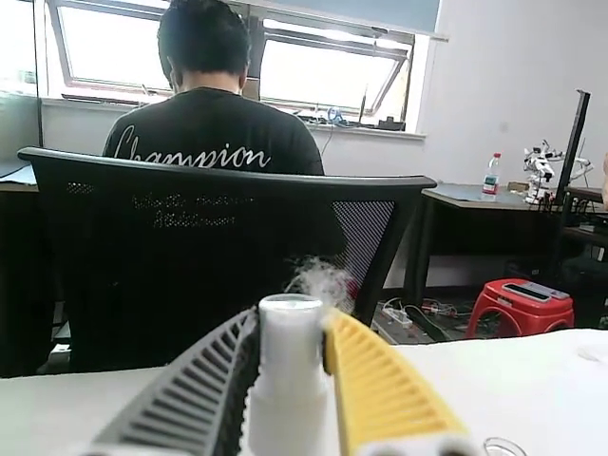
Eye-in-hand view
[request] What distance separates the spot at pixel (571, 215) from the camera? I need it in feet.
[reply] Depth: 5.7 feet.
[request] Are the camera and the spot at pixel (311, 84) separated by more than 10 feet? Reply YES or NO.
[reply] NO.
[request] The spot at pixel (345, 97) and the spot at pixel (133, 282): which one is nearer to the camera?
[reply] Pretty sure it's the spot at pixel (133, 282).
